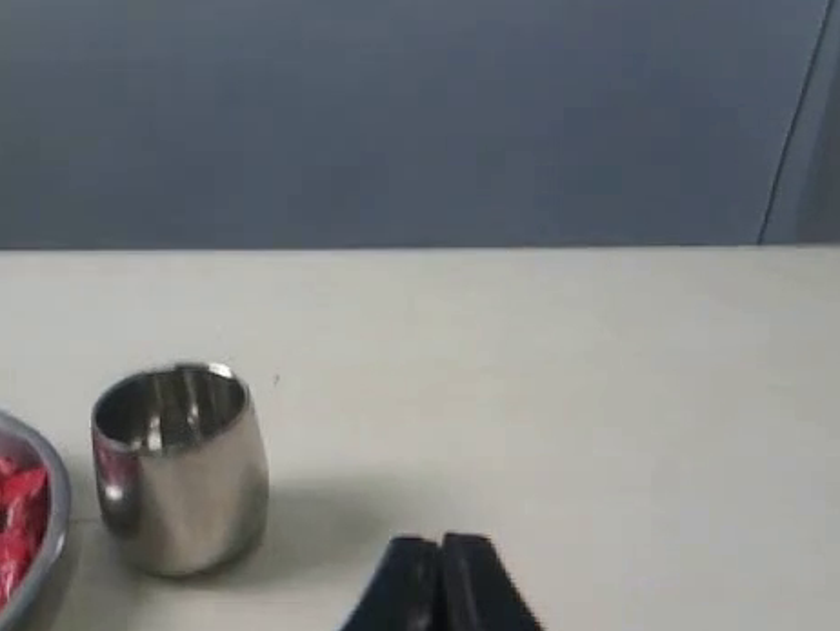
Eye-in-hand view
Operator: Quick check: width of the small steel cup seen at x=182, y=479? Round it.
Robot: 0.07 m
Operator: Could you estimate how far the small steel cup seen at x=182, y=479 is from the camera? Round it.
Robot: 0.37 m
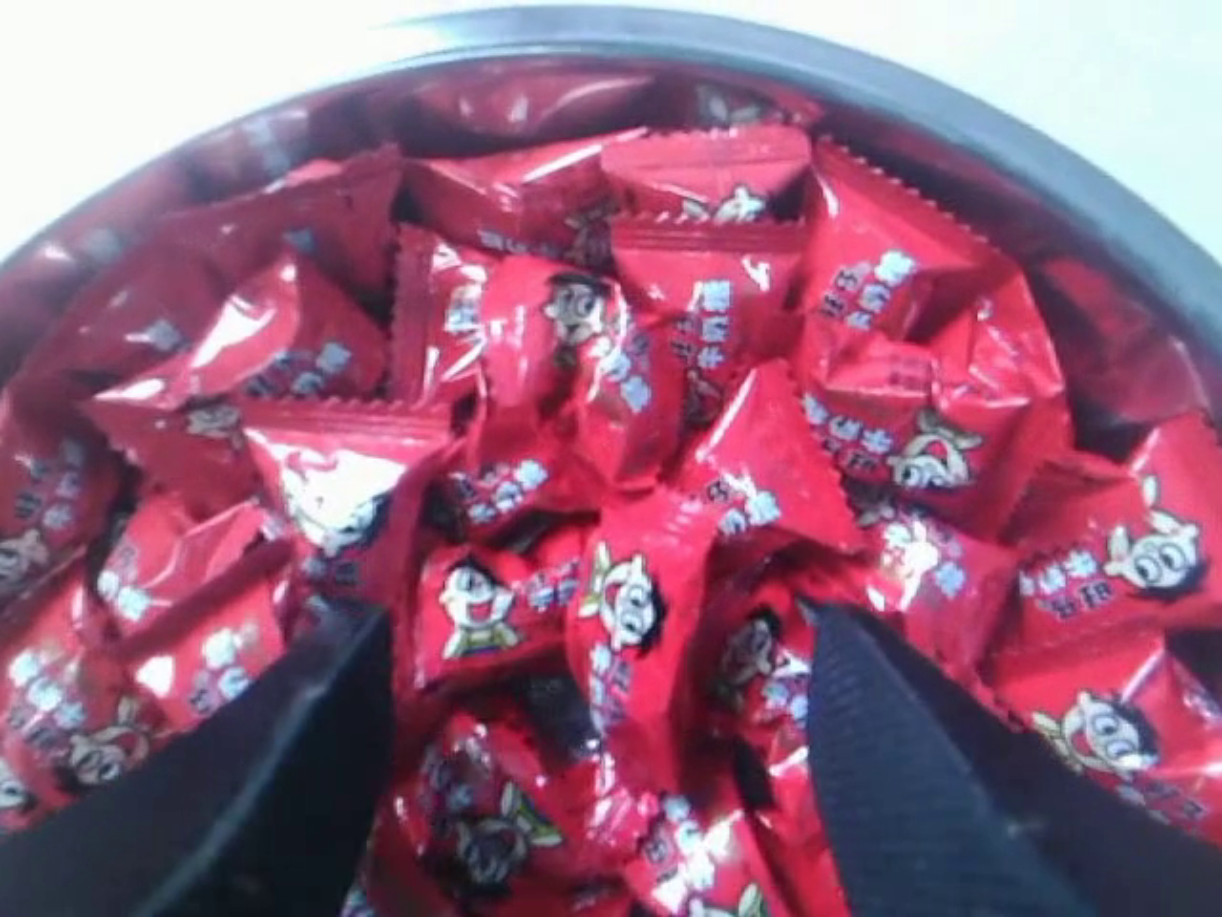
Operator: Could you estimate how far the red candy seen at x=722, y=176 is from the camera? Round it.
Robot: 0.14 m
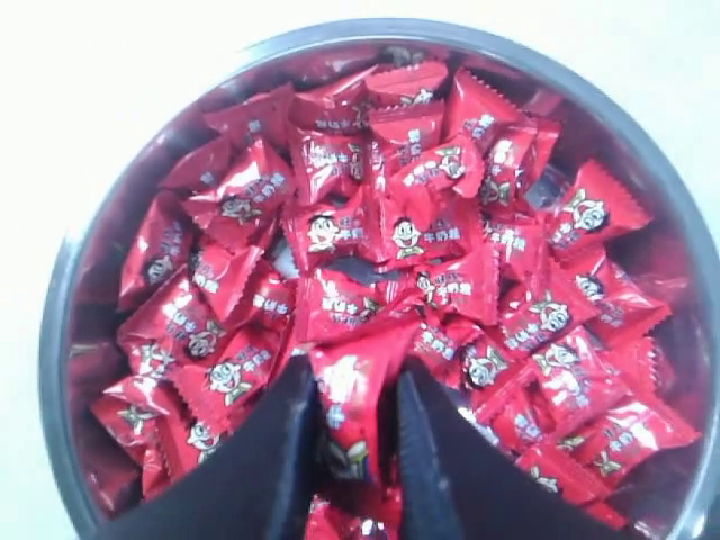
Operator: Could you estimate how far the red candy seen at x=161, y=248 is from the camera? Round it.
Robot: 0.20 m
